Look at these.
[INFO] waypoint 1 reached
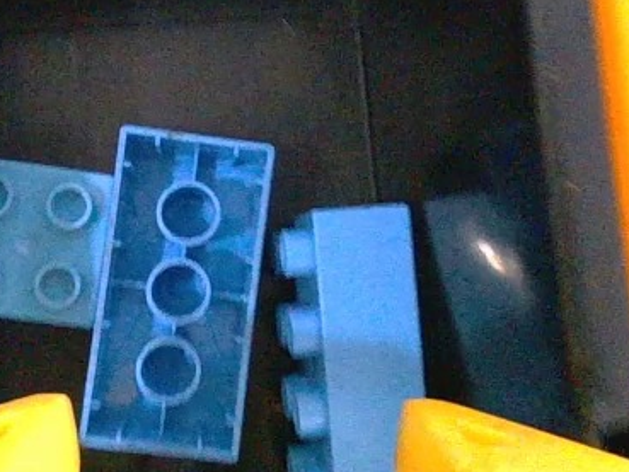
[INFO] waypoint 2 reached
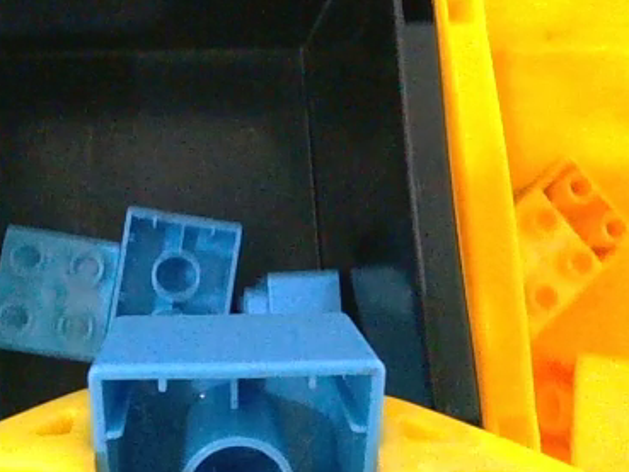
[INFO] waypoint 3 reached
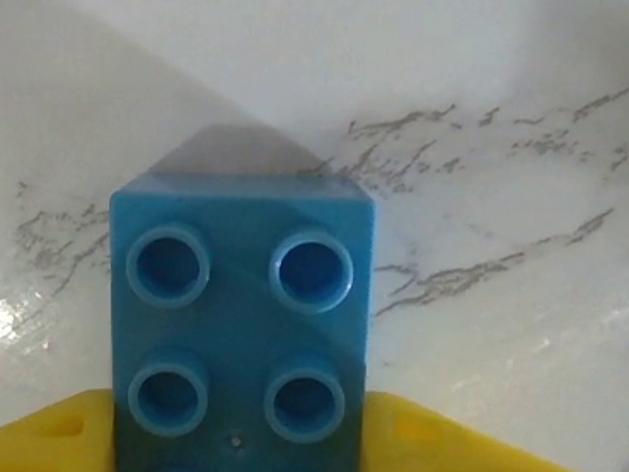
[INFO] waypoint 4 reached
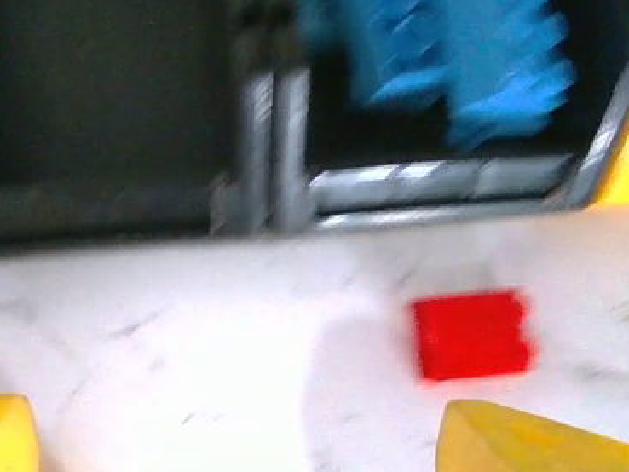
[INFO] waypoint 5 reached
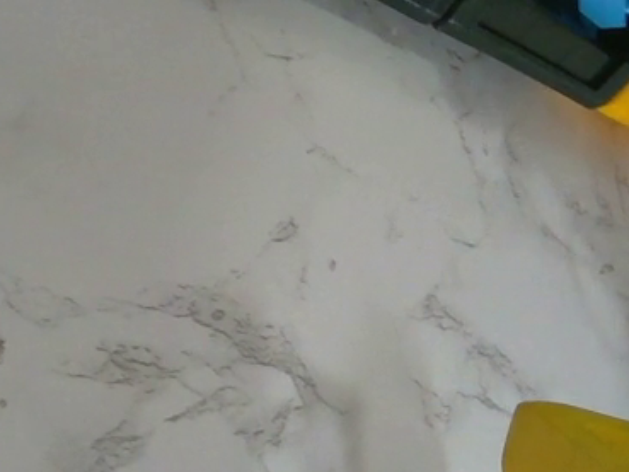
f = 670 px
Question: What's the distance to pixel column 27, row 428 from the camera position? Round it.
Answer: Its depth is about 0.20m.

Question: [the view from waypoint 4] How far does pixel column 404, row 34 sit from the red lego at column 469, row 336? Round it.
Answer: About 0.11m.

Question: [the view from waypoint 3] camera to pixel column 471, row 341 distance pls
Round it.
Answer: Estimated at 0.10m.

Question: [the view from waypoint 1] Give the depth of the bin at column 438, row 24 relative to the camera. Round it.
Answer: The depth is 0.12m.

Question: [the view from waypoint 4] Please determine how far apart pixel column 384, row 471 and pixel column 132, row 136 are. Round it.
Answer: My estimate is 0.16m.

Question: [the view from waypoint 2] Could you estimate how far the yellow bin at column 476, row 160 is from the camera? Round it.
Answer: Estimated at 0.14m.

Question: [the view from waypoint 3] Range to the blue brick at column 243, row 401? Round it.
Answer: 0.08m or so.

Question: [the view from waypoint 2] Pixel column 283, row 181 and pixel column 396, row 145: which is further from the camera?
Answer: My answer is pixel column 283, row 181.

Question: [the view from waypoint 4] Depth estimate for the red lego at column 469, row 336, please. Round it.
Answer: About 0.25m.

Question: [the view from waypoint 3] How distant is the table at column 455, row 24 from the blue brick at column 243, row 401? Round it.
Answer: approx 0.06m

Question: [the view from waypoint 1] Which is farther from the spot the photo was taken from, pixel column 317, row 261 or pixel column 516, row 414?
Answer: Pixel column 317, row 261 lies farther out.

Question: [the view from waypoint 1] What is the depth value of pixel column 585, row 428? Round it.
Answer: Pixel column 585, row 428 sits about 0.09m away.

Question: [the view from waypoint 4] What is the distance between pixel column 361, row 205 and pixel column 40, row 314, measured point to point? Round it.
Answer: 0.12m

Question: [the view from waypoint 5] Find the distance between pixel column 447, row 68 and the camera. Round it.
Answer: About 0.33m.

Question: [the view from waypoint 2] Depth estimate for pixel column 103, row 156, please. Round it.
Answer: That's 0.20m.

